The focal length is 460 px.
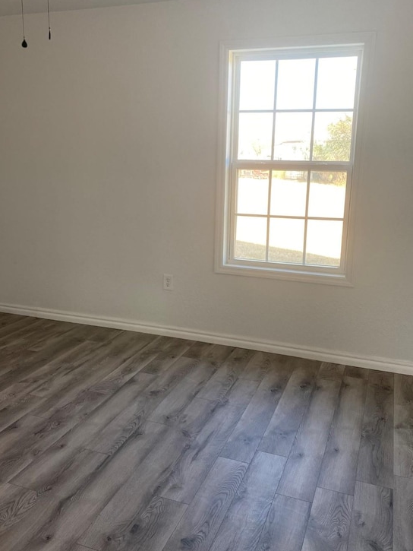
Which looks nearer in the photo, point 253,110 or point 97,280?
point 253,110

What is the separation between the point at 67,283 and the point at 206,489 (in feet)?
8.32

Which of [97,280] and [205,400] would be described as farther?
[97,280]

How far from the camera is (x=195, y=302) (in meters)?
3.67

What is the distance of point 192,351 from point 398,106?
2207 millimetres

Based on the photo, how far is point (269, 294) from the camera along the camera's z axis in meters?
3.45

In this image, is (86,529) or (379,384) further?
(379,384)

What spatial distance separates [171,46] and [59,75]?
1006mm

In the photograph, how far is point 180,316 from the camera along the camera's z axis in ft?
12.3

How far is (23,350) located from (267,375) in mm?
1828

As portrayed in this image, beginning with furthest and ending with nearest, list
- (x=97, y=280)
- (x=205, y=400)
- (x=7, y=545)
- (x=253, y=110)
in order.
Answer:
(x=97, y=280) > (x=253, y=110) > (x=205, y=400) > (x=7, y=545)

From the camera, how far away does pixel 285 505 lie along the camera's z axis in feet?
6.47

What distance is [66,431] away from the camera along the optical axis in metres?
2.44

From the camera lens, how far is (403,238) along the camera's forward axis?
305 cm

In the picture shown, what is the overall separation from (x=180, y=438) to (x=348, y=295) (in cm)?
158

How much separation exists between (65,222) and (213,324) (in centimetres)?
157

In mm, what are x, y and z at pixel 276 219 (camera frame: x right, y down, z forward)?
(522, -419, 3401)

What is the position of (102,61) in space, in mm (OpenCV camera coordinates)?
(-813, -1680, 3527)

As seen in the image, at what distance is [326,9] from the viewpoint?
2929 mm

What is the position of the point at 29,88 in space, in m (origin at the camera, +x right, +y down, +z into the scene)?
(-1.49, -1.58, 3.79)

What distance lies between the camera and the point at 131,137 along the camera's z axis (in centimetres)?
357

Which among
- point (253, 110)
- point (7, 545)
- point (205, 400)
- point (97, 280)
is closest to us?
point (7, 545)

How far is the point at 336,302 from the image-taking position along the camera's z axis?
3.29 m
